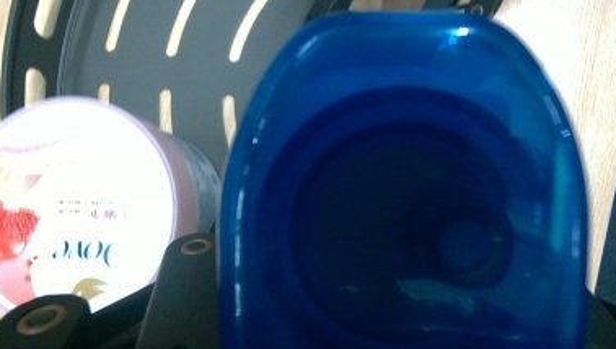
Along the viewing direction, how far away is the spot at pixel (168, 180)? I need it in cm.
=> ~14.3 cm
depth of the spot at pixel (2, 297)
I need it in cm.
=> ~14.4 cm
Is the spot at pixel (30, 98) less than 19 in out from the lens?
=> yes
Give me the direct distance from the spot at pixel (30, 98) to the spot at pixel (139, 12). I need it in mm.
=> ~88 mm
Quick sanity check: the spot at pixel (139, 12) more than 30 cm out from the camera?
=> no
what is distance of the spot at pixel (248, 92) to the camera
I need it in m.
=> ~0.217 m
